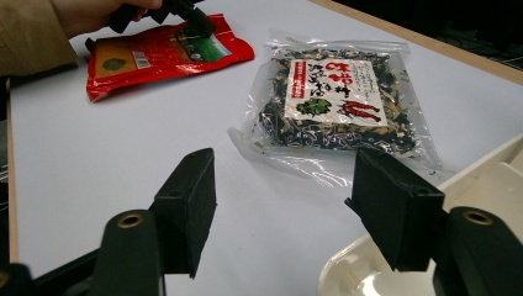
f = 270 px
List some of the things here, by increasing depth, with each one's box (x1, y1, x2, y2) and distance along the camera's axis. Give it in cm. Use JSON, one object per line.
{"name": "white plastic bin", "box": [317, 134, 523, 296], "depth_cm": 16.2}
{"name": "clear plastic food bag", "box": [229, 38, 442, 186], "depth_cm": 27.3}

